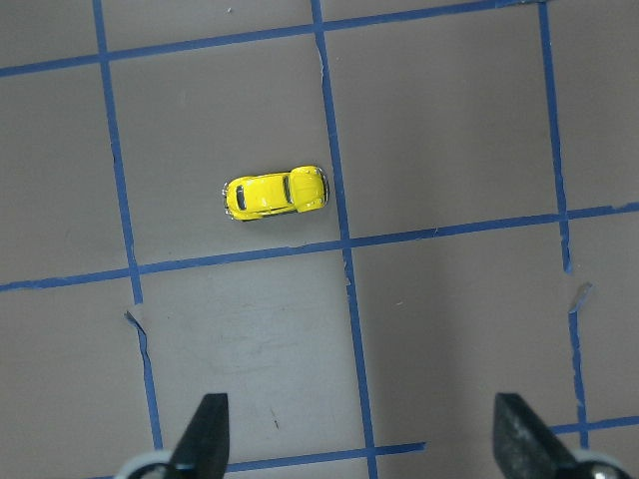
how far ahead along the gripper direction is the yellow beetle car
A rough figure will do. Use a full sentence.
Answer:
The yellow beetle car lies ahead of the gripper tips, along the gripper axis, by 0.33m.
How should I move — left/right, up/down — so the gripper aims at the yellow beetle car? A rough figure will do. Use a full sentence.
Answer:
Before approaching the yellow beetle car, the arm must first move 0.04m left and 0.07m up.
